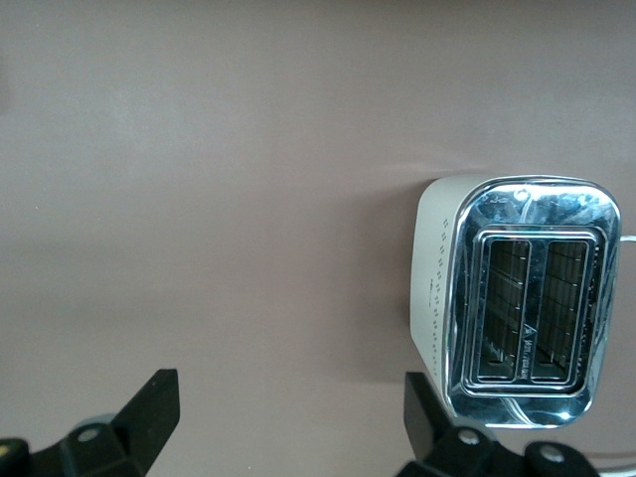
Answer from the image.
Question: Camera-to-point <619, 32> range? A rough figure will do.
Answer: 48 cm

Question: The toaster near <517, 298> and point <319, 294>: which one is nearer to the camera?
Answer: the toaster near <517, 298>

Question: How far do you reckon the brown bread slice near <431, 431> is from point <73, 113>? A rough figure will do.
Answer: I don't see a brown bread slice.

